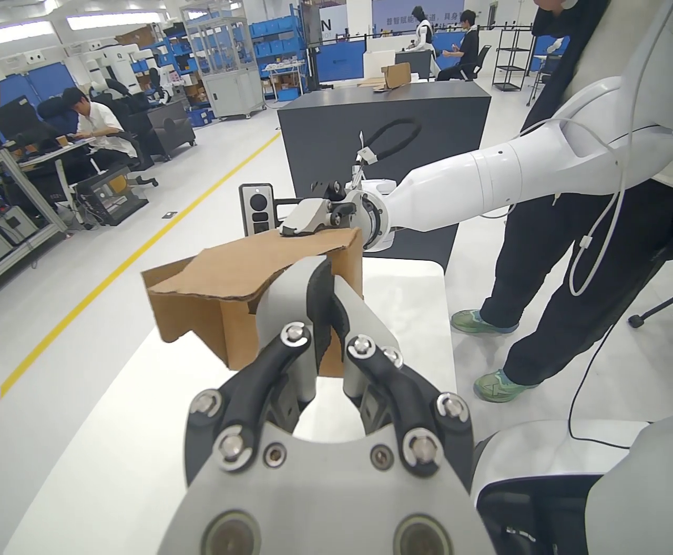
camera range to the spot at <158, 21>:
503 cm
camera range to the spot at <555, 333>:
72 cm
camera range to the spot at <400, 232>:
116 cm
